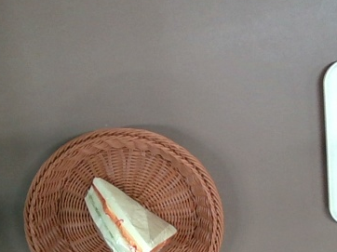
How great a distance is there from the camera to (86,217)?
567mm

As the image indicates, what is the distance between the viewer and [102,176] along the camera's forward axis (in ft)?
1.82

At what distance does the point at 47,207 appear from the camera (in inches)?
21.59

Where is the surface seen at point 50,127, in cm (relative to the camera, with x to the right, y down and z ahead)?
(-18.0, 0.2, 55.7)

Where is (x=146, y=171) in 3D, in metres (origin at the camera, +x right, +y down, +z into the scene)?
(-0.033, 0.070, 0.552)

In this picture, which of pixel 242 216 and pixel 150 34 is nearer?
pixel 150 34

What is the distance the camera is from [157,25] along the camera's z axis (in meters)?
0.53

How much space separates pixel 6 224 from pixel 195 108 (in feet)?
1.18

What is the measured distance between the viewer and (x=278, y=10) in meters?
0.53

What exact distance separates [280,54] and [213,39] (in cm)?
10.2

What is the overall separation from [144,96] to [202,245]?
9.68 inches

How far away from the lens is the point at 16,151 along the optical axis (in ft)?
1.85

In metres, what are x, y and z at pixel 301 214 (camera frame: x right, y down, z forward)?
(0.217, 0.145, 0.578)

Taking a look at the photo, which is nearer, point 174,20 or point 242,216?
point 174,20

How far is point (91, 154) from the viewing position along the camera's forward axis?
549mm

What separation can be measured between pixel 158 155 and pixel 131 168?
0.152ft

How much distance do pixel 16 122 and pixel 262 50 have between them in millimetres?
387

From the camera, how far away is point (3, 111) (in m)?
0.55

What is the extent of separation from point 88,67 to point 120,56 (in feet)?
0.17

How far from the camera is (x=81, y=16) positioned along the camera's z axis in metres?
0.53

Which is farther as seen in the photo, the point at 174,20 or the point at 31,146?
the point at 31,146
